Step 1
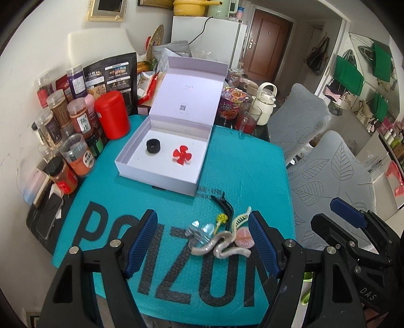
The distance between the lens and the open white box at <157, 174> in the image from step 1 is 14 inches.
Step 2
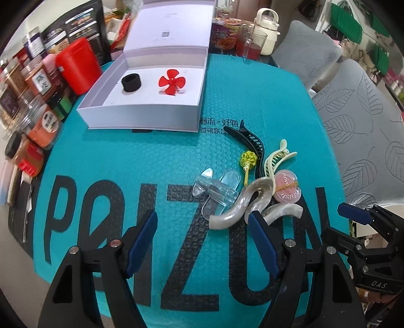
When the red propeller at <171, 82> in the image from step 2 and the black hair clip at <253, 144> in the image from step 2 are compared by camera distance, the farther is the red propeller.
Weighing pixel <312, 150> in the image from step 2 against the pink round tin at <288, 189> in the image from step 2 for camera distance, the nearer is the pink round tin at <288, 189> in the image from step 2.
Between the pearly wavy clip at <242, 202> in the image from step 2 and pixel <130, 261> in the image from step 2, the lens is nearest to pixel <130, 261> in the image from step 2.
